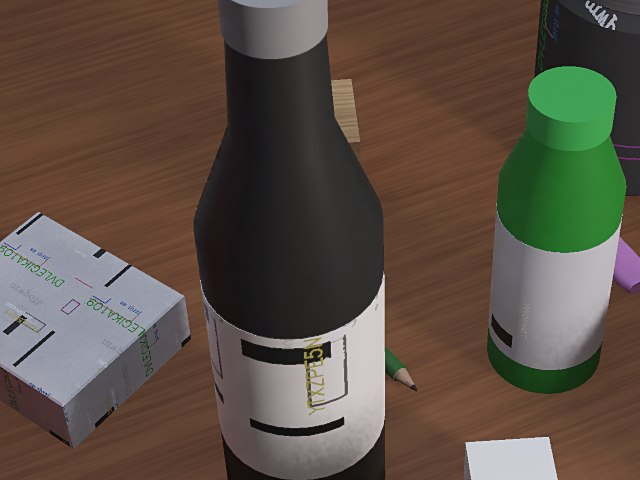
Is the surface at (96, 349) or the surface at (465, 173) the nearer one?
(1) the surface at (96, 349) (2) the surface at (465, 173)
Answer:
1
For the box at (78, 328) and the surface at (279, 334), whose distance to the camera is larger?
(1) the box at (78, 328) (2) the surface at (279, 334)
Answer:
1
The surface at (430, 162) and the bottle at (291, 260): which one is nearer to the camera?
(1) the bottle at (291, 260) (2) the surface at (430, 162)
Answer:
1
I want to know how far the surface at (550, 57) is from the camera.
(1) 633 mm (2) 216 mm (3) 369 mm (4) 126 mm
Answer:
1
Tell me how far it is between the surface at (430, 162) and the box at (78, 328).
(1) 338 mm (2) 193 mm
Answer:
2
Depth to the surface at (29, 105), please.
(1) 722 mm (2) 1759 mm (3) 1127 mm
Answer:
1
